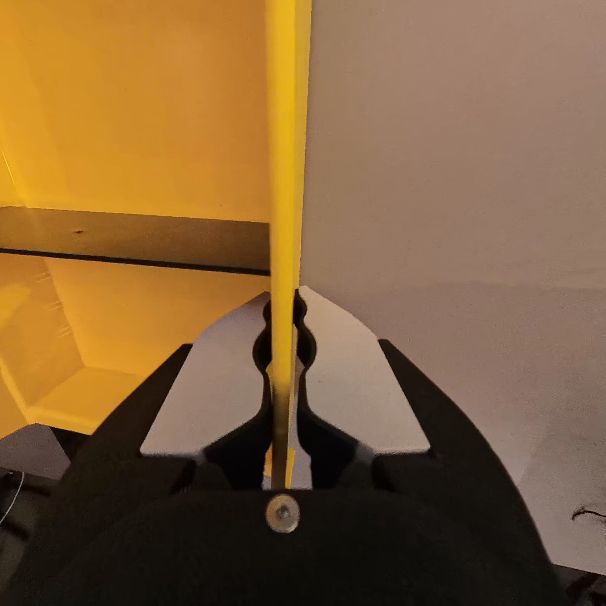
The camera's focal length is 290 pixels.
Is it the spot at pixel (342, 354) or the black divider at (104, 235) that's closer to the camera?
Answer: the spot at pixel (342, 354)
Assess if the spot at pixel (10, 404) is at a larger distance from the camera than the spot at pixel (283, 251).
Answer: yes
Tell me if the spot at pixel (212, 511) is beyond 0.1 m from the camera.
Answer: no
